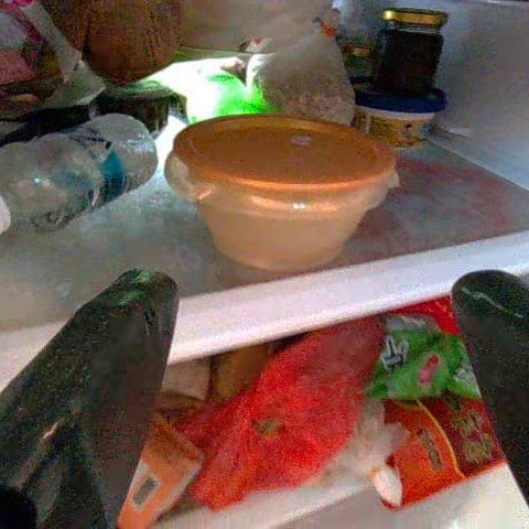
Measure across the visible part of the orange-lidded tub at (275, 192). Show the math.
True span: about 11.3 cm
Opposite edges: (165, 174), (371, 209)
Span in pixels = sqrt((371 - 165)^2 + (209 - 174)^2) = 209 px
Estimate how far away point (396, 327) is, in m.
0.348
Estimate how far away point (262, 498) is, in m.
0.348
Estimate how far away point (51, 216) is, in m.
0.267
